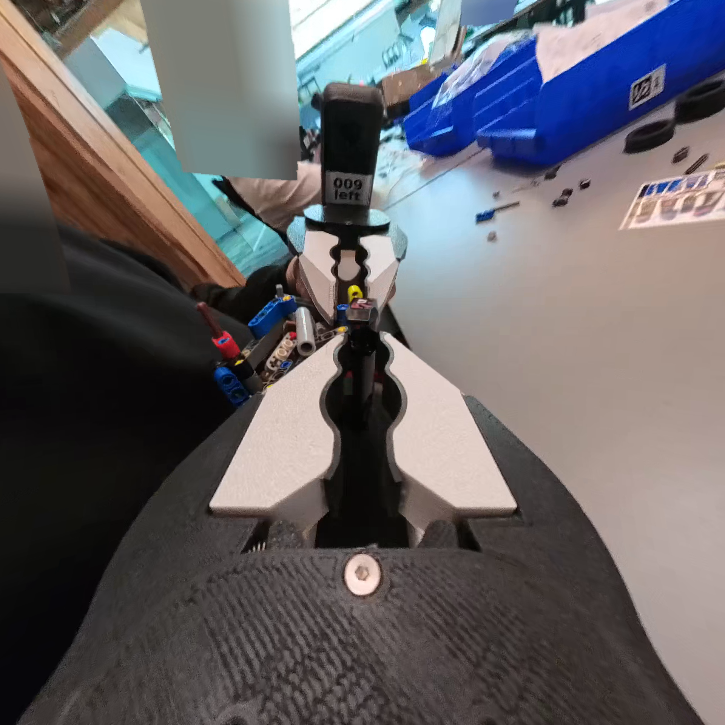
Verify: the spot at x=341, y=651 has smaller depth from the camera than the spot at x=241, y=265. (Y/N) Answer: Y
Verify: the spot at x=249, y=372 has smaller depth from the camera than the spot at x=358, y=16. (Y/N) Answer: Y
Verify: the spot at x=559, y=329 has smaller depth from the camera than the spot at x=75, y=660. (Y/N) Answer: N
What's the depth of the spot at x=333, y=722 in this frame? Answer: 3.7 cm
